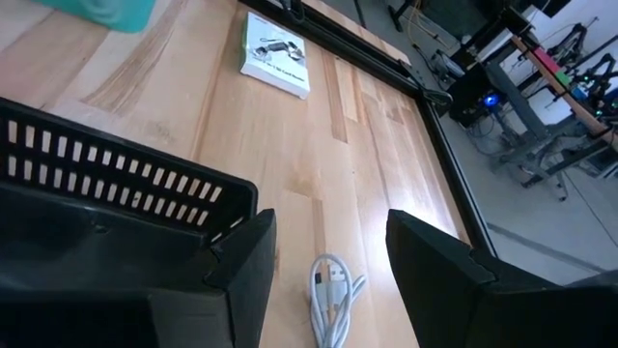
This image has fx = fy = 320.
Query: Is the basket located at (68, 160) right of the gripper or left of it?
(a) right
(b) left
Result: b
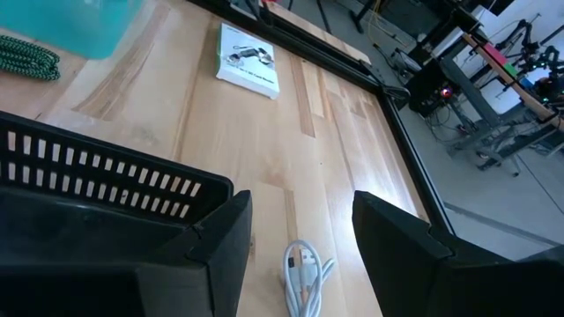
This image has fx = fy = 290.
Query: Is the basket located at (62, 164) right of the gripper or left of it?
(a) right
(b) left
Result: b
